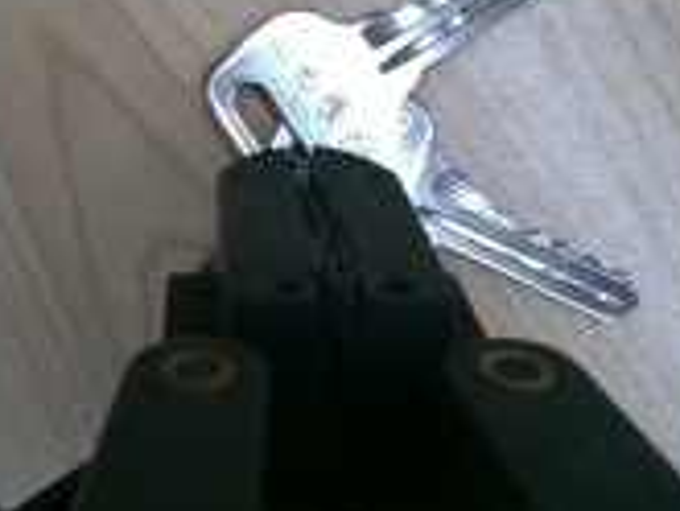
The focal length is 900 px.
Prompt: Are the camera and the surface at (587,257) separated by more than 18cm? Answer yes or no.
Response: No.

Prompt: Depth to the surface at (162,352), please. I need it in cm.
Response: 7.4cm.

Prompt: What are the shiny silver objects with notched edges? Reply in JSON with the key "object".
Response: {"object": "keys"}

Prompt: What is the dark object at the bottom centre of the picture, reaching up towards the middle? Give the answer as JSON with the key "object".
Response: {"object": "gripper"}

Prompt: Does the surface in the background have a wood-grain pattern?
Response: Yes, it does.

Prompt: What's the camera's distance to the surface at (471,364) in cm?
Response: 7.5cm.

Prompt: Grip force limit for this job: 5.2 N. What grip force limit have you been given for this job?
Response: The grip force limit for this job is 5.2 N.

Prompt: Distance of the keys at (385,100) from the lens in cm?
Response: 11.6cm.

